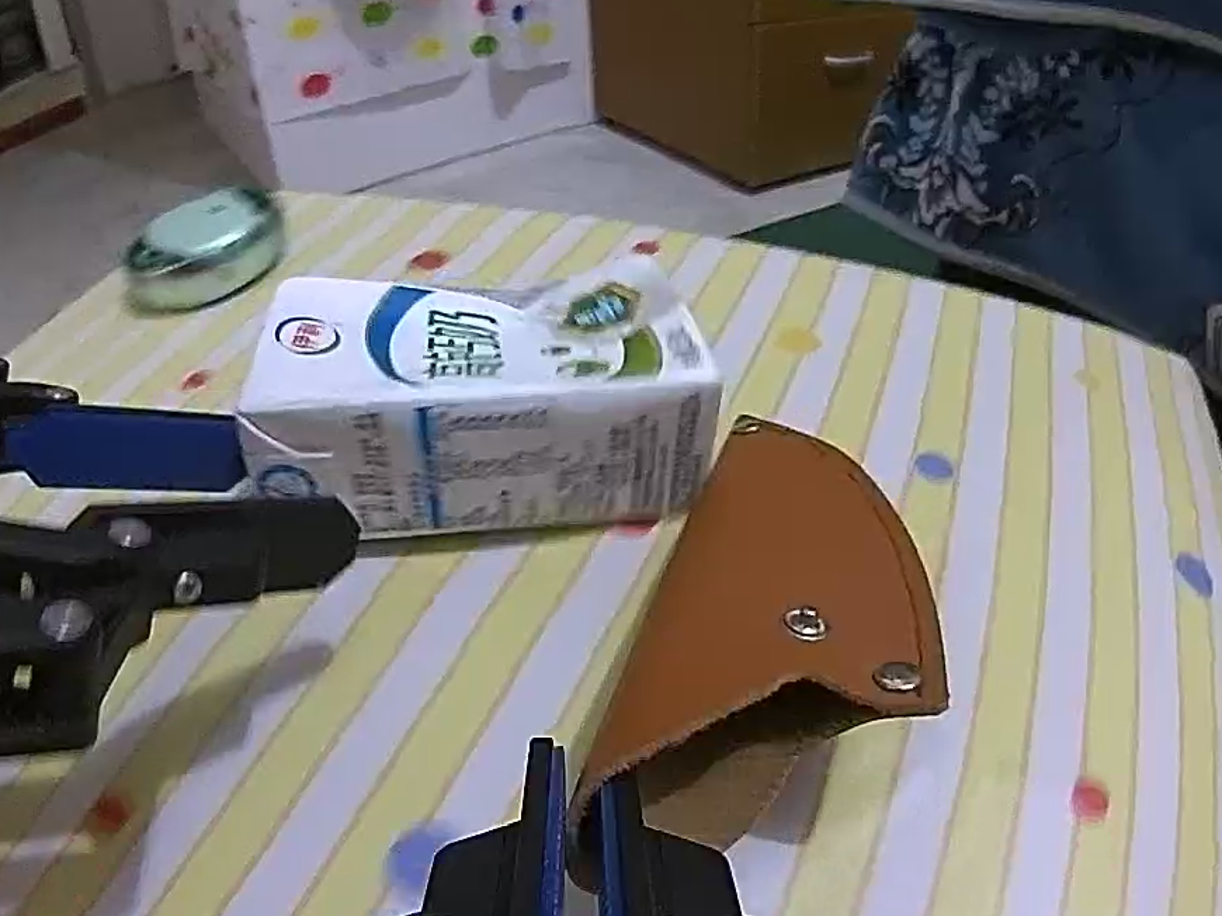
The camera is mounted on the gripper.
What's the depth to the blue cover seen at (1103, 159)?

about 32.7 cm

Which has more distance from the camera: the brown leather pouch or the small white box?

the small white box

